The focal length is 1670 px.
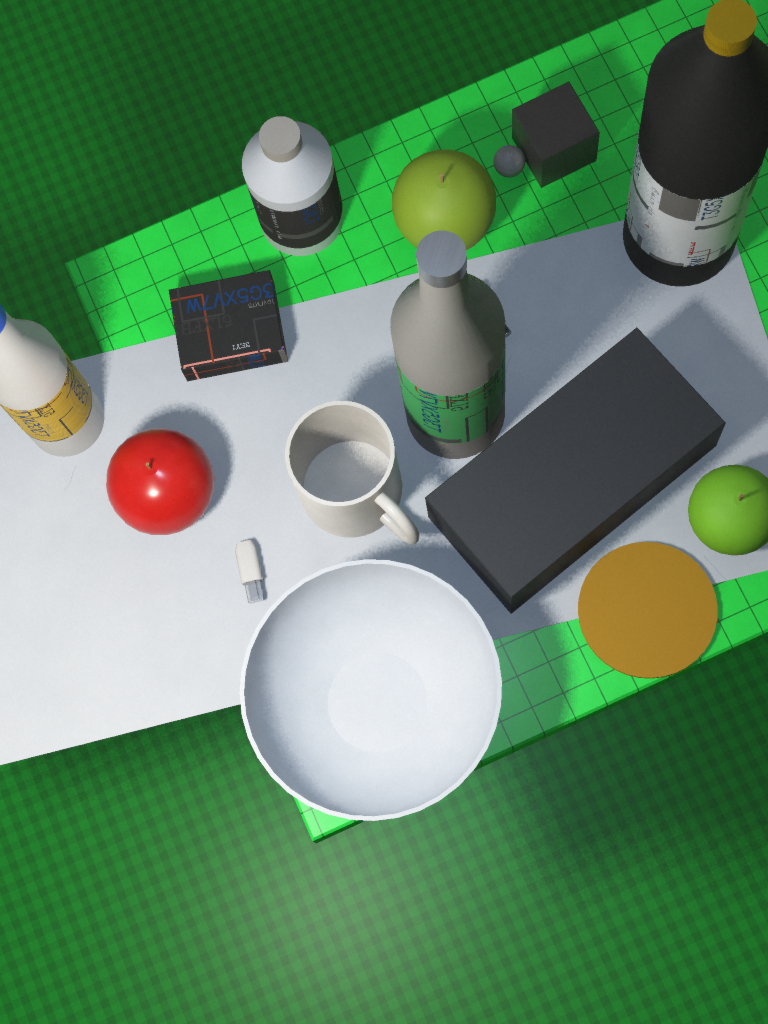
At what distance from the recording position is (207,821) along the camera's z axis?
1892 millimetres

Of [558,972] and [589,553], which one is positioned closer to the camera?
[589,553]

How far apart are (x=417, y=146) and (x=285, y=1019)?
0.989 metres

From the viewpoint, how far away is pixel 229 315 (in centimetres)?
128.7

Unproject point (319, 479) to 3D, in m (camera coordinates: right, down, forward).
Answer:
(-0.049, -0.025, 1.272)

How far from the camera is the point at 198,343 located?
1283 mm

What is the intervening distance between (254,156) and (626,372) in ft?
1.034

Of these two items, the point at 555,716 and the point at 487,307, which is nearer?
the point at 487,307

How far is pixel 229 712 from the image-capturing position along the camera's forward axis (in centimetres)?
192.2

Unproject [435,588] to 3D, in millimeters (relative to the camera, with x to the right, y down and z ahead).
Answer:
(37, 54, 1191)

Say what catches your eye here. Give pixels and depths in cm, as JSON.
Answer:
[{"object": "cube", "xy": [555, 134], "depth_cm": 128.3}, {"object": "bottle", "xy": [698, 148], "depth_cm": 107.7}]

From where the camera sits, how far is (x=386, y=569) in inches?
46.90

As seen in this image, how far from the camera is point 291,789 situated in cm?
114.5

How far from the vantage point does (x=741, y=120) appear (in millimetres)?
1058

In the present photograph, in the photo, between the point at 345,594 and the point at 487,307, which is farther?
the point at 345,594

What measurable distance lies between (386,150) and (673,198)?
0.283m

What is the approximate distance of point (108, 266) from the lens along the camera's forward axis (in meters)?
1.335

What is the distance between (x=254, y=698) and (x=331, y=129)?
3.613 ft
